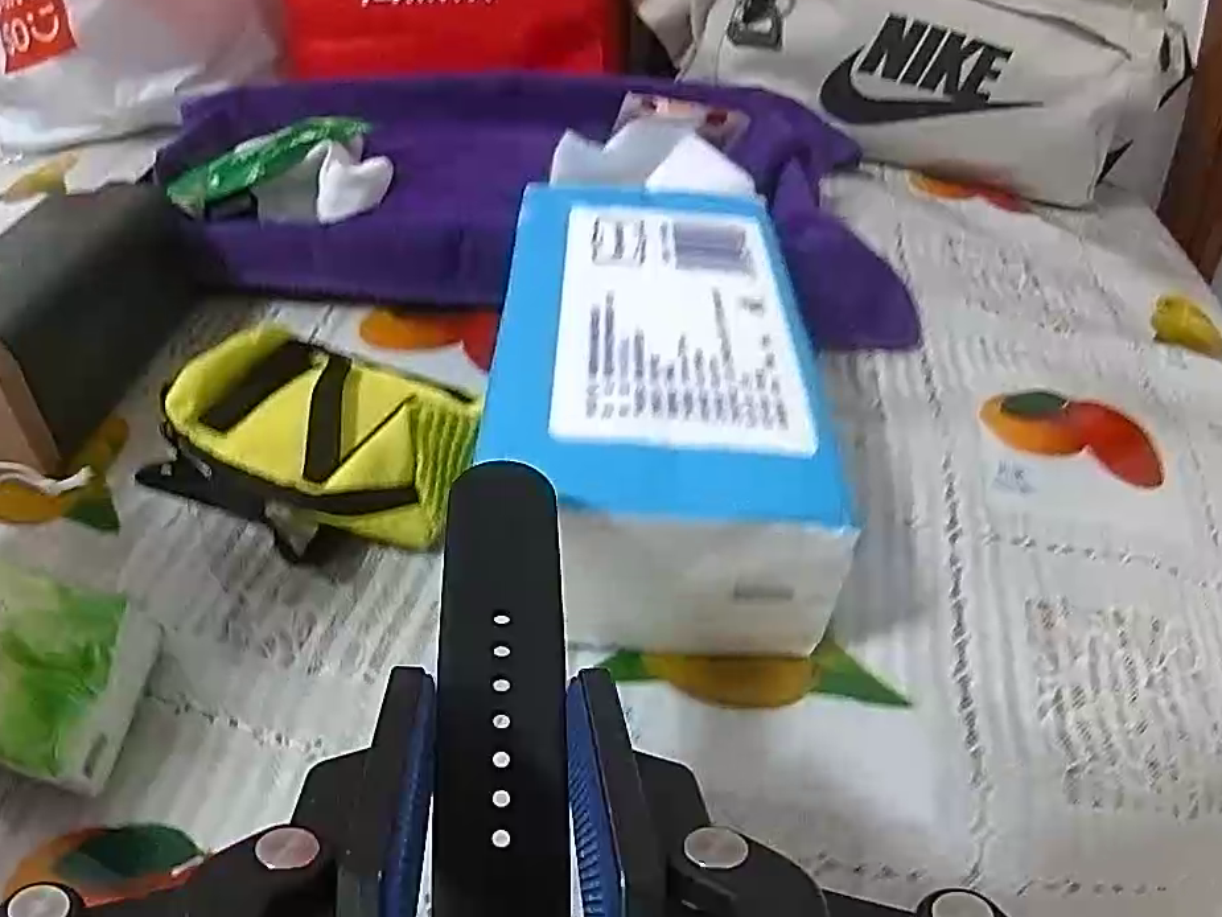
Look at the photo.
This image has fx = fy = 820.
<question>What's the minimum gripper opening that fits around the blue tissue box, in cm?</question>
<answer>8.5 cm.</answer>
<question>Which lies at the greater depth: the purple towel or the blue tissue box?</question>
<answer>The purple towel.</answer>
